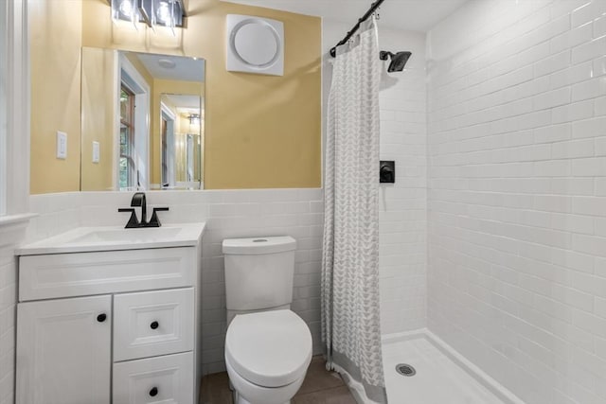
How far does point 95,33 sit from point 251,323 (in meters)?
1.80

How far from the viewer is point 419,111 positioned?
7.02ft

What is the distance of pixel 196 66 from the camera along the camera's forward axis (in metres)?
1.74

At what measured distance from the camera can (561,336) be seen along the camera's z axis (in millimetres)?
1306

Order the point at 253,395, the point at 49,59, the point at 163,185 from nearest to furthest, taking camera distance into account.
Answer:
the point at 253,395 → the point at 49,59 → the point at 163,185

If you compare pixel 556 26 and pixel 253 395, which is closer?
pixel 253 395

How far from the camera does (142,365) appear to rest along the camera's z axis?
120cm

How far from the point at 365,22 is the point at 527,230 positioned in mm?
1336

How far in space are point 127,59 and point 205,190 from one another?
872 mm

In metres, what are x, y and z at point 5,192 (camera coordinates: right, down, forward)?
(-1.03, -0.03, 1.00)

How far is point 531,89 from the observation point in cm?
143

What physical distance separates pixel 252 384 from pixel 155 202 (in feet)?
3.75

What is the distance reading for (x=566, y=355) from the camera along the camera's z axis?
129 centimetres

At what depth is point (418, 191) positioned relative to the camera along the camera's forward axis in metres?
2.15

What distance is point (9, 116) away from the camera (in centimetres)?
101

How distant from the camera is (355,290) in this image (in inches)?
61.4

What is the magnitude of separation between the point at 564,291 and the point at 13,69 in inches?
93.8

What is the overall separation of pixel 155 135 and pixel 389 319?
6.62 feet

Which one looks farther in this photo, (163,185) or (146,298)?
(163,185)

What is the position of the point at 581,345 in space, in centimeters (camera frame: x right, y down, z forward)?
(119, 62, 123)

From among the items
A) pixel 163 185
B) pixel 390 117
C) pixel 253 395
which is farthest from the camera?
pixel 390 117

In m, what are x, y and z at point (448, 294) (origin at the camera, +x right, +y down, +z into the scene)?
(1.00, 0.64, 1.97)

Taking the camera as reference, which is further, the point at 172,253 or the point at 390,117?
the point at 390,117
